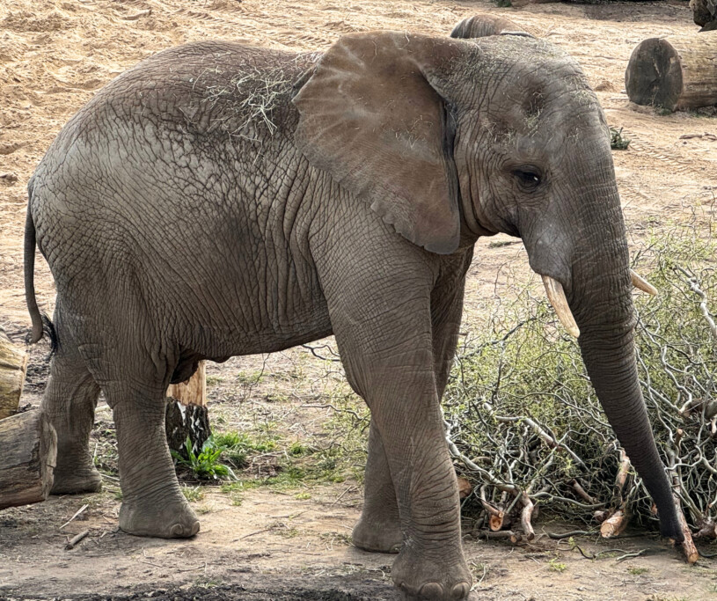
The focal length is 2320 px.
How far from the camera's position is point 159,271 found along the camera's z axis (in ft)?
32.6

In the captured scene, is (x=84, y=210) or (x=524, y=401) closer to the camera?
(x=84, y=210)

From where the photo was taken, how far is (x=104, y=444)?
13.1m

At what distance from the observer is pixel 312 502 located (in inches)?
460

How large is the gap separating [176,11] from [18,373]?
21.0 meters

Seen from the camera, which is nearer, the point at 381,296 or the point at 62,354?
the point at 381,296

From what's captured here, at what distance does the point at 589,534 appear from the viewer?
10633mm

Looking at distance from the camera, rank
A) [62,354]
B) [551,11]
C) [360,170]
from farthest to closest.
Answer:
1. [551,11]
2. [62,354]
3. [360,170]

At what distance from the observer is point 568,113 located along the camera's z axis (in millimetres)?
8219

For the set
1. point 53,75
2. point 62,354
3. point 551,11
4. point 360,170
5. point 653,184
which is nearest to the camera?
point 360,170

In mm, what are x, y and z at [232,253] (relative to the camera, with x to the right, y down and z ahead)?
(-528, -196, 9711)

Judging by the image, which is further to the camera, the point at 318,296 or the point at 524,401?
the point at 524,401

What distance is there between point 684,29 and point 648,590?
76.6ft

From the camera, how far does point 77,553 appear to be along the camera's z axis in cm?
1035

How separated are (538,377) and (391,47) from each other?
377 centimetres

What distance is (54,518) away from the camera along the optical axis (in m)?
11.2

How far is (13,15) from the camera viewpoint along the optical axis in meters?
29.1

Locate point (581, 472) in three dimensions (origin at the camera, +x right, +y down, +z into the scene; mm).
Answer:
(1086, 833, 11250)

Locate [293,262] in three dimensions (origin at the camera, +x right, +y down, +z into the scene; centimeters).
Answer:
(-27, -16, 958)

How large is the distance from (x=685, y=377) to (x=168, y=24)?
19.2 m

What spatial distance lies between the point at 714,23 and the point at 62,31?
26.6 ft

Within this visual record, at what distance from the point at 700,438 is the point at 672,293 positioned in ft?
6.30

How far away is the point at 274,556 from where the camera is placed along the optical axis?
10258 millimetres
